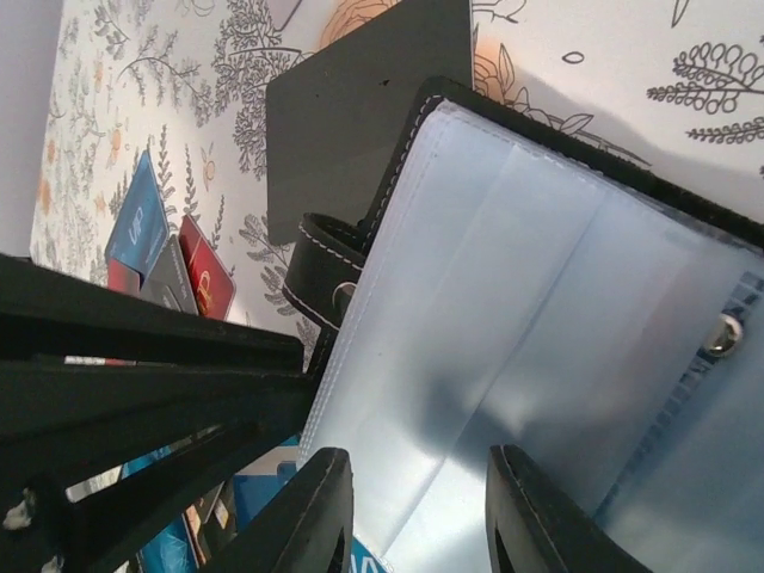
Distance from the claw tips to the red card seen at (211, 281) is estimated at 14 cm.
Along the gripper's pointing direction, the blue VIP card seen at (137, 238) lies ahead of the fingertips by 17 cm.
With the gripper as reference, the blue VIP card seen at (137, 238) sits to the left.
